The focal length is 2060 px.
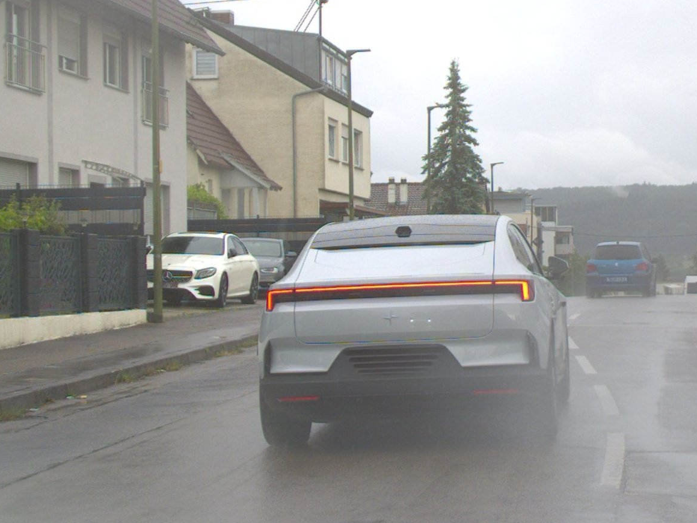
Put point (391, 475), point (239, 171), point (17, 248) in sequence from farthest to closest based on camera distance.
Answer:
point (239, 171) > point (17, 248) > point (391, 475)

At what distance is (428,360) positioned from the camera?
12.6 metres

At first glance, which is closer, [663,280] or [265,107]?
[663,280]

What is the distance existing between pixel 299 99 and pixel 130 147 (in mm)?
25926

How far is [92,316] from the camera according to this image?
92.1 feet

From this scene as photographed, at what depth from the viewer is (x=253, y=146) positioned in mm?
68431

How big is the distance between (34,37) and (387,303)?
25394 mm

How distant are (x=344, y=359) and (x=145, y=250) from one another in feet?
62.4

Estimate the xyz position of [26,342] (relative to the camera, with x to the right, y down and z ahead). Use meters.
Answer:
(-3.92, 0.97, 25.34)

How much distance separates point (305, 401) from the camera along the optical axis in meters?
12.8

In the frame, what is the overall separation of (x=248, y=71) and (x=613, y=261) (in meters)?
19.6

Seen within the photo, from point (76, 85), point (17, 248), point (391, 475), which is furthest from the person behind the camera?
point (76, 85)

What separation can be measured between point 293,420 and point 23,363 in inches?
411

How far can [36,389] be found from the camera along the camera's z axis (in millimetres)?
19346

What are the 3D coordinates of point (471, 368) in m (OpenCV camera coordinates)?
(0.75, 0.65, 12.63)

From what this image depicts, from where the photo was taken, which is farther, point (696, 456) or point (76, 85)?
point (76, 85)

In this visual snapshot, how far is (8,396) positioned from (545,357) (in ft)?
22.7

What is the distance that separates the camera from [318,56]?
231 feet

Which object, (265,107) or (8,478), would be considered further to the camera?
(265,107)

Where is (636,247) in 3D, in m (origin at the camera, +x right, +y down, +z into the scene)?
(7.60, -0.38, 54.14)

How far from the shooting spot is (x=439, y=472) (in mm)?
12426

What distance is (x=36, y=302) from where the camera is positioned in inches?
1025

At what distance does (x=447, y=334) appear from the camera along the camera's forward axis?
1258 centimetres
